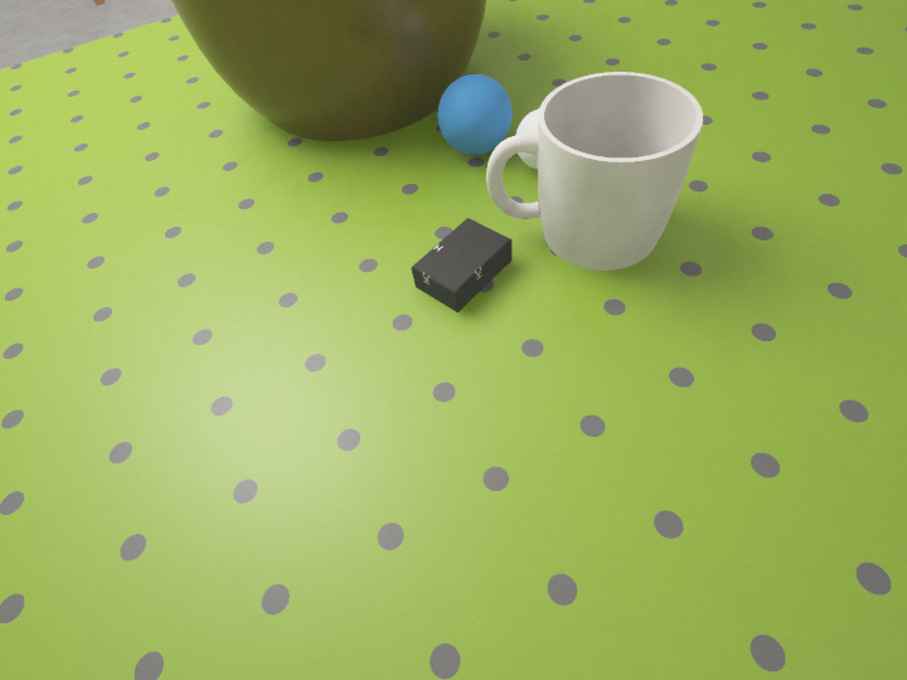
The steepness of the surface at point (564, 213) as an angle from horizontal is 87 deg.
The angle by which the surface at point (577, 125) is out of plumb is 1 deg.
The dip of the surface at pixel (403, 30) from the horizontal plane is 84 deg.
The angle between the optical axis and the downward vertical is 36 deg.
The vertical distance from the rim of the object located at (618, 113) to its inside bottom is 0.083 metres.
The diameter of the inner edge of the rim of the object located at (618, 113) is 0.081 metres.
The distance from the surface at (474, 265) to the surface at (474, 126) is 0.124 metres.
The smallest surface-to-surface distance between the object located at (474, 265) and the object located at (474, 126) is 0.077 metres.
